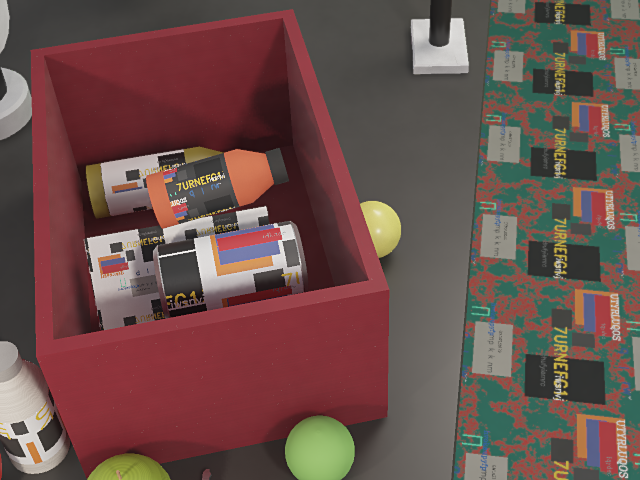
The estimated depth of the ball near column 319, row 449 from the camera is 0.783 meters.
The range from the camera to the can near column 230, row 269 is 0.811 meters.
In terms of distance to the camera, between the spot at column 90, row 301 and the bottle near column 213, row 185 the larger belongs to the spot at column 90, row 301.
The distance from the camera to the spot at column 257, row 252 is 0.816 meters.
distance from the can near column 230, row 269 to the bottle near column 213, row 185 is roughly 0.076 meters
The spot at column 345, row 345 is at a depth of 0.778 meters.
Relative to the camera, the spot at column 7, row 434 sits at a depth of 0.797 meters.
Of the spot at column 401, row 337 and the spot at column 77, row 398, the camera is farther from the spot at column 401, row 337.
